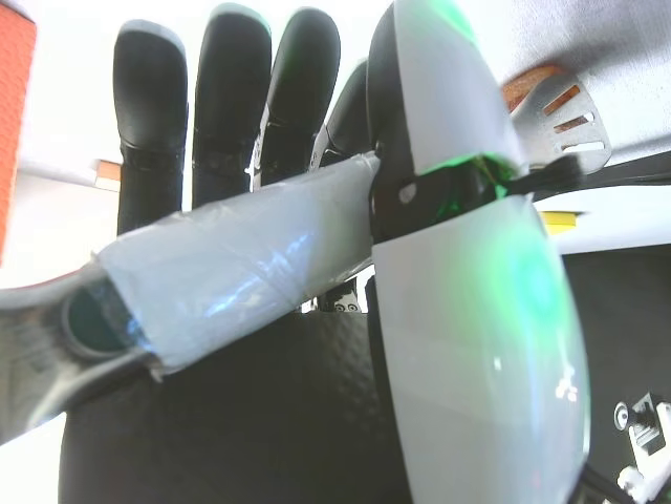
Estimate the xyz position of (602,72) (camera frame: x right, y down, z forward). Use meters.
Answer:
(0.128, -0.091, 0.154)

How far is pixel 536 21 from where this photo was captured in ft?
0.419

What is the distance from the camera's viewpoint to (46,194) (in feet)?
0.941

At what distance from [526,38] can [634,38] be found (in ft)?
0.150

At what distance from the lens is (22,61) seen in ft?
0.433

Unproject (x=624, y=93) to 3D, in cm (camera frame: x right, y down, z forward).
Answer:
(15.1, -8.9, 16.8)

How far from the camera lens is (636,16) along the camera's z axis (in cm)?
12.2

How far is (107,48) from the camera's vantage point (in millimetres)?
146

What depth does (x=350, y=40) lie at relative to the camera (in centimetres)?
13.9

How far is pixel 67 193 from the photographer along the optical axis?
0.296 m

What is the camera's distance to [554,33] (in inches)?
5.22

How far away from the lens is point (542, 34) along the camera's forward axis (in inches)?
5.25

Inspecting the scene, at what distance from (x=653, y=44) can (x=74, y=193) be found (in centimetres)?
41.7

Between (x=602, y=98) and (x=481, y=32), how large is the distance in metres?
0.091

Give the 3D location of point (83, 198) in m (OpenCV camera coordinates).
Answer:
(-0.241, -0.059, 0.304)

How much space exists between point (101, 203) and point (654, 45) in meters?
0.410
